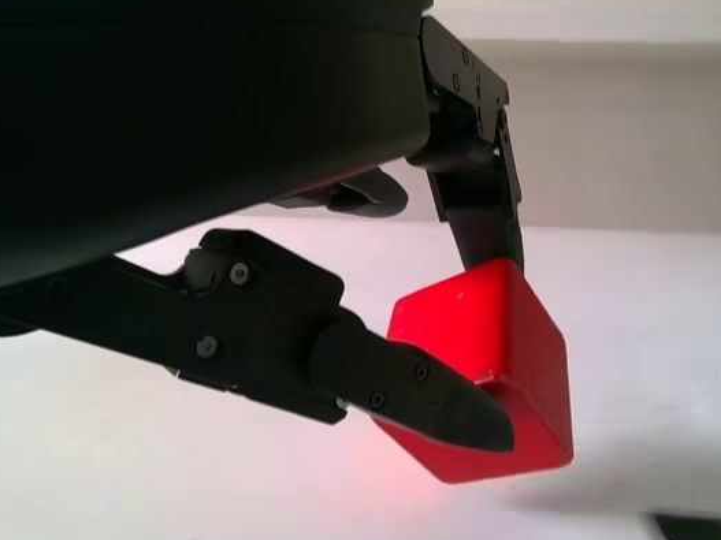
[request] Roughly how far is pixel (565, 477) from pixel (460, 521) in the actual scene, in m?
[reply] 0.046 metres
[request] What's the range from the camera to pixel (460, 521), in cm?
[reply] 17.9 centimetres
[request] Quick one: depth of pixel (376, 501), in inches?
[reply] 7.4 inches
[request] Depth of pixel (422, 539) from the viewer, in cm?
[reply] 17.3 centimetres
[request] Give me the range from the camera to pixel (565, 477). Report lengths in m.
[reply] 0.194 metres
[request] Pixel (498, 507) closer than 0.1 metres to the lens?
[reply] nope
